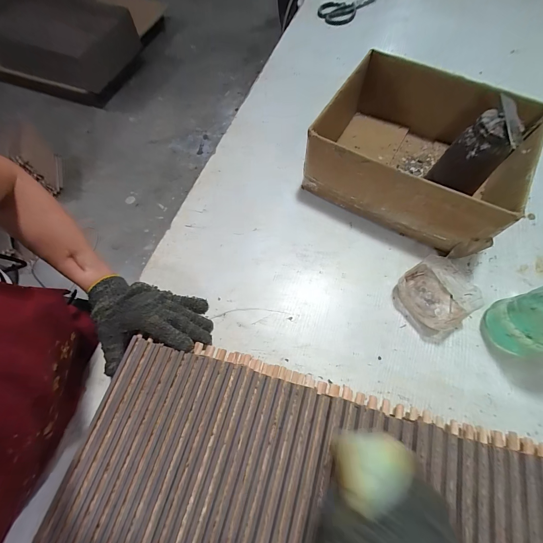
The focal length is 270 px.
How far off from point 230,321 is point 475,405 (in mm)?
369

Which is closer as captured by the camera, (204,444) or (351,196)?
(204,444)

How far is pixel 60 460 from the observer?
1.180 ft

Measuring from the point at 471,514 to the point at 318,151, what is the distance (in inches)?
19.40

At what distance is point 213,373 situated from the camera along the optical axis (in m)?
0.36

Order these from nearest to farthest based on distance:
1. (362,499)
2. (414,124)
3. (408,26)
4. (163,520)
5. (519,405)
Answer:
1. (362,499)
2. (163,520)
3. (519,405)
4. (414,124)
5. (408,26)

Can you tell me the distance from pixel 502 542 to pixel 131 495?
402 millimetres

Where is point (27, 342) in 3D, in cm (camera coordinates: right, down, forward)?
(-21.1, 6.2, 23.6)

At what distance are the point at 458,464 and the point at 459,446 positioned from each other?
0.02 m

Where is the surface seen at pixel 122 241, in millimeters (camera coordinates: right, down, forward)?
(-776, -157, 1429)

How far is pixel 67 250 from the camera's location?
380 millimetres

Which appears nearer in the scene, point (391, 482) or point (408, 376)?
point (391, 482)

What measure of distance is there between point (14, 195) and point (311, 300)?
1.385 ft

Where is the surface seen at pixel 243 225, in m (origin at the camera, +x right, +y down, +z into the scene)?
(-0.052, -0.084, 0.502)

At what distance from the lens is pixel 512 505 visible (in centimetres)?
29.7

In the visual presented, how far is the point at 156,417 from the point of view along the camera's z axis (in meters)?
0.34

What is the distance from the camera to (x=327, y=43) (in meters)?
0.63

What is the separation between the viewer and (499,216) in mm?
361

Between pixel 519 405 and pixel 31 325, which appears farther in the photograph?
pixel 519 405

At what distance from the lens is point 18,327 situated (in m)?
0.23

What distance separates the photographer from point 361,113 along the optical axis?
58.8cm

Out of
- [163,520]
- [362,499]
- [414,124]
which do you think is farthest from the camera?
[414,124]

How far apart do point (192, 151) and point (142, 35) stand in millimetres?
679
